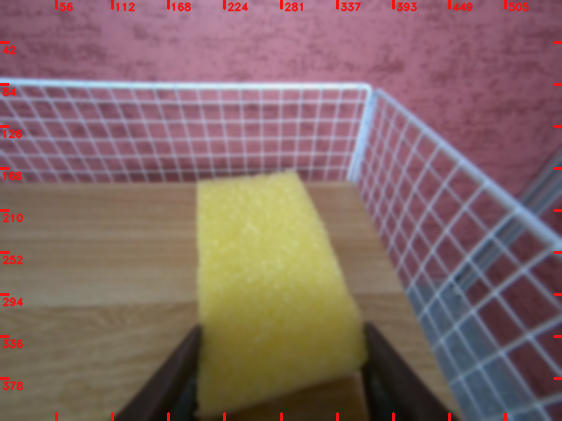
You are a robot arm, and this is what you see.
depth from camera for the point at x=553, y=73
The camera is 12.4 in from the point at x=553, y=73.
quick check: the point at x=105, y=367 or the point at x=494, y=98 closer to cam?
The point at x=105, y=367.
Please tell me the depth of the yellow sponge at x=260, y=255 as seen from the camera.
About 4.2 in.
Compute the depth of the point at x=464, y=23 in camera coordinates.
Somewhere near 10.4 in.
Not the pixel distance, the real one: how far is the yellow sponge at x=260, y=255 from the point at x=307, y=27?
~10.0 in
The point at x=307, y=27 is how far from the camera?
It's about 9.9 in away.
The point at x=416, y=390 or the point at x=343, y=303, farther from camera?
The point at x=343, y=303 is deeper.
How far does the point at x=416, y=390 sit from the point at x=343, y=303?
About 1.3 in.
